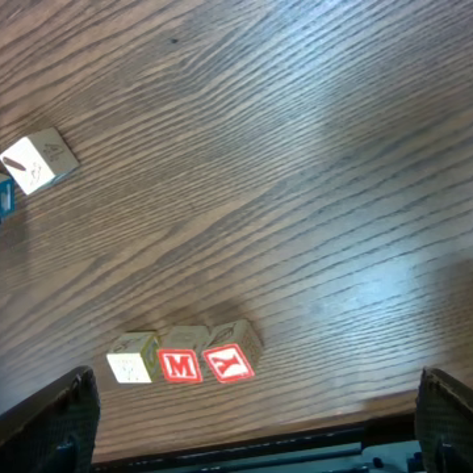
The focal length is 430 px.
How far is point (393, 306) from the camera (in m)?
0.288
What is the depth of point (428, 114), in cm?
23.3
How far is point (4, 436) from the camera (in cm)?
6.3
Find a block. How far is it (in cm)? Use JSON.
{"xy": [38, 159], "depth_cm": 27.0}
